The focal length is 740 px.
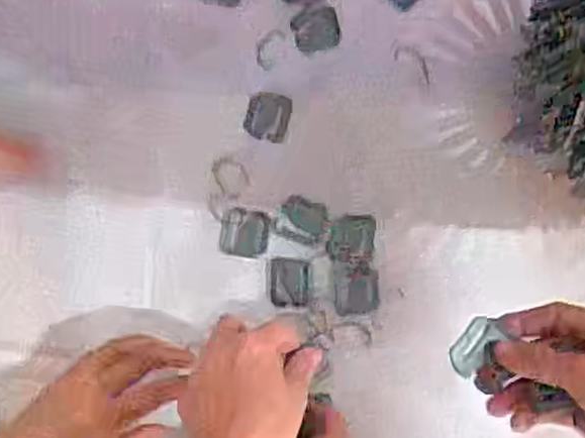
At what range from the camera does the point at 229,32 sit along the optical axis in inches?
24.50

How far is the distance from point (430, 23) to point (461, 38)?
28 mm

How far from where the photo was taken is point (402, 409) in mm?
593

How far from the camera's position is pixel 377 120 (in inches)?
23.80

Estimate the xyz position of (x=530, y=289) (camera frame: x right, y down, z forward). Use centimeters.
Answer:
(19.3, 5.7, 59.9)

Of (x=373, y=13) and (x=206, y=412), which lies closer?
(x=206, y=412)

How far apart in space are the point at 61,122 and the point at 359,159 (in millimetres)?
239

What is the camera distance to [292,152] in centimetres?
60.9

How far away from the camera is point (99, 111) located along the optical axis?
1.976ft

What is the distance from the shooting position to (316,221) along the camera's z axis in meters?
0.603

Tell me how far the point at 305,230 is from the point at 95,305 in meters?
0.178

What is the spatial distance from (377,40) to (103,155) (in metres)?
0.243

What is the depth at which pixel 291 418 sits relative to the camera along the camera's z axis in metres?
0.442

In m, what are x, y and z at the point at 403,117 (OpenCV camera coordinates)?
(0.090, -0.083, 0.604)

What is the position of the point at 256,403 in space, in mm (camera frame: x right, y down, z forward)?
(-21, 106, 428)

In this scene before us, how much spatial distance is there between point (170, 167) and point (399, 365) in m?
0.246

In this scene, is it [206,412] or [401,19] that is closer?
[206,412]

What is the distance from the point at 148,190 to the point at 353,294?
186mm

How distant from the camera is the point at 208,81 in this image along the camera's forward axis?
0.615 metres

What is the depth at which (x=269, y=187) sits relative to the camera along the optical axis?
61.0 cm
